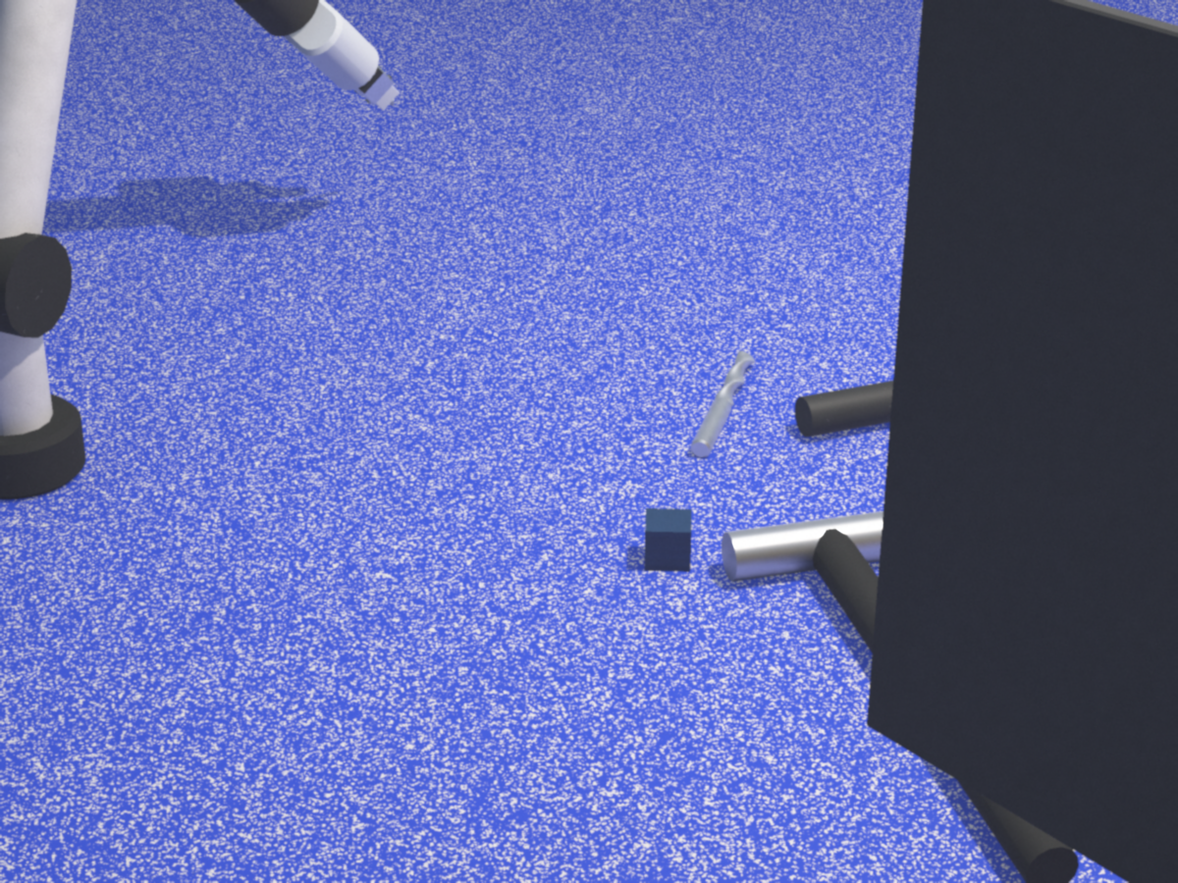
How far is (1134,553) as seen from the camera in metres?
0.778

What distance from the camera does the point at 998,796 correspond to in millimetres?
871

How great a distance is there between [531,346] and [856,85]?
577 millimetres

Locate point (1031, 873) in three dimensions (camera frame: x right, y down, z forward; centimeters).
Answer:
(19.0, 18.6, 95.1)

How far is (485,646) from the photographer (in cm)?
112.9

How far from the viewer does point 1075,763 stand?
833 mm

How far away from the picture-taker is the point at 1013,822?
96.8 cm

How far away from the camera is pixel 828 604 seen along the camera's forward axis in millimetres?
1164

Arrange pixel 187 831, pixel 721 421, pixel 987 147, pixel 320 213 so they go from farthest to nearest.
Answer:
pixel 320 213, pixel 721 421, pixel 187 831, pixel 987 147

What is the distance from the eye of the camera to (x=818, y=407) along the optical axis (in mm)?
1314

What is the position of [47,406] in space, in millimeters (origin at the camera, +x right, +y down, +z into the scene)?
(-309, -20, 1264)

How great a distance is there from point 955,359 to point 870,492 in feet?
1.509

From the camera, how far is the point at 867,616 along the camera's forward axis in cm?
111.6

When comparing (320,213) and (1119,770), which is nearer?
(1119,770)

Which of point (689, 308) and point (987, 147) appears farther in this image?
point (689, 308)

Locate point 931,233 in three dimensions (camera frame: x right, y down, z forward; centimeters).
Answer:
(12.4, -7.6, 80.5)

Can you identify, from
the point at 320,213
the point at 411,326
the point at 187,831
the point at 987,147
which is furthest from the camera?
the point at 320,213

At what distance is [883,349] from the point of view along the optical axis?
56.50 inches

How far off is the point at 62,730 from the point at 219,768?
0.085 m

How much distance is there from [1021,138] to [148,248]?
939mm

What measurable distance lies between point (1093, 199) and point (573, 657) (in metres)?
0.458

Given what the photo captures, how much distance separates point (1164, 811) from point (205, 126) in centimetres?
118.5
